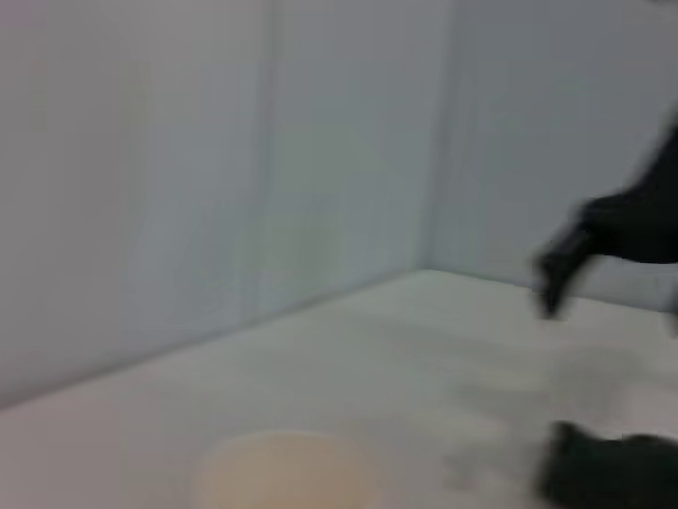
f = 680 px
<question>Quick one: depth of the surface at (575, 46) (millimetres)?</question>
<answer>Close to 844mm.</answer>
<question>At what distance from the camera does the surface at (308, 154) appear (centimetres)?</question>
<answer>The depth is 69.5cm.</answer>
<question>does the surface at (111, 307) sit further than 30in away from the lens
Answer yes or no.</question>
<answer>no</answer>
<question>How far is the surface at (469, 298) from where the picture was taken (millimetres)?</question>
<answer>I'd estimate 850mm.</answer>
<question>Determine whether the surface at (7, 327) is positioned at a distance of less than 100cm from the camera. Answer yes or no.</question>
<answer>yes</answer>
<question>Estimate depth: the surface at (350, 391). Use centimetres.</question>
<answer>Roughly 54.4cm from the viewpoint.</answer>
